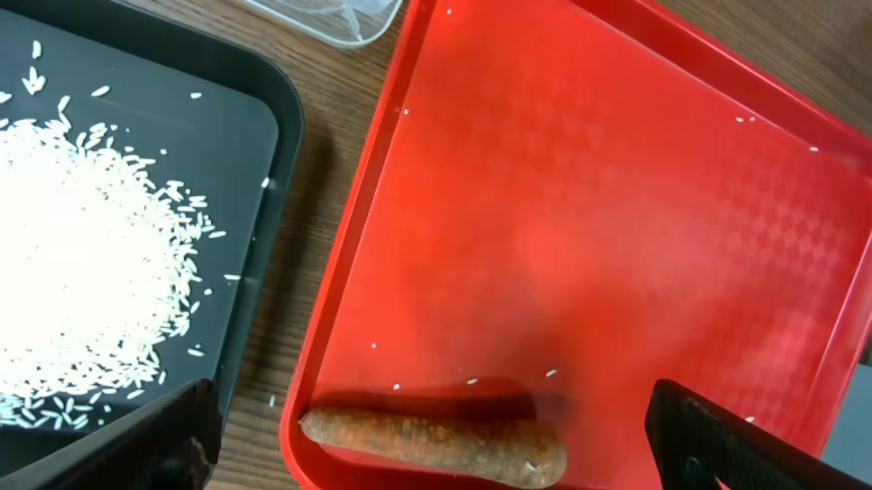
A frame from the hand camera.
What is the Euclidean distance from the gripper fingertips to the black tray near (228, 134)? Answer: 15.7 cm in a straight line.
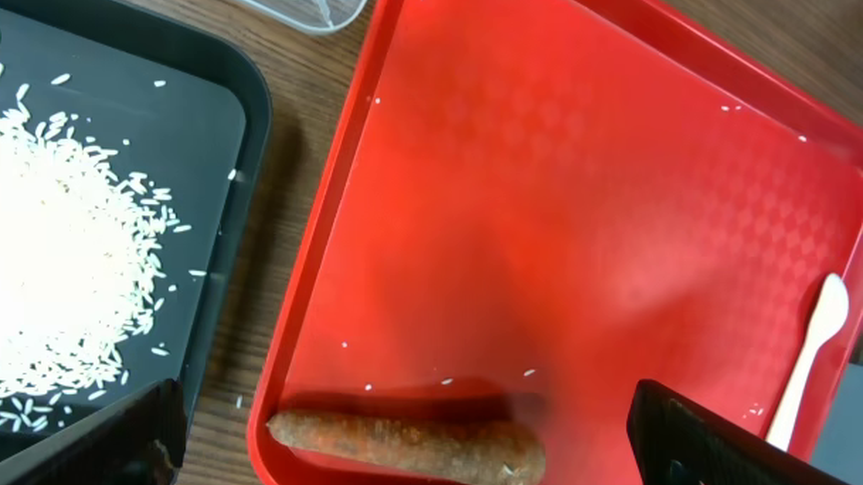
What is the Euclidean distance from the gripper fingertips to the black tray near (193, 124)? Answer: 15.7 cm in a straight line.
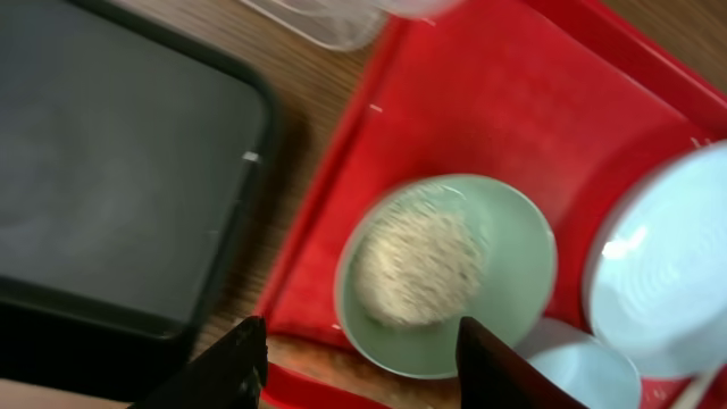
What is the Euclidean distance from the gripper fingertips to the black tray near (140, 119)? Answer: 16.7 cm in a straight line.
